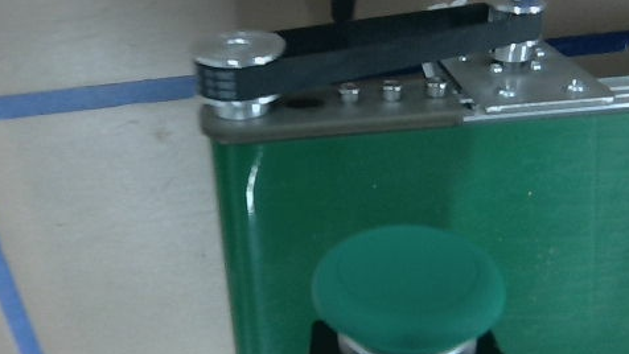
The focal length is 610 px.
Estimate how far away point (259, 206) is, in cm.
19.8
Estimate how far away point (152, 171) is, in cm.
26.6
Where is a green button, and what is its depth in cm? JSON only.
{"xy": [410, 291], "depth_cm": 13.9}
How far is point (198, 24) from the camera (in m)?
0.239
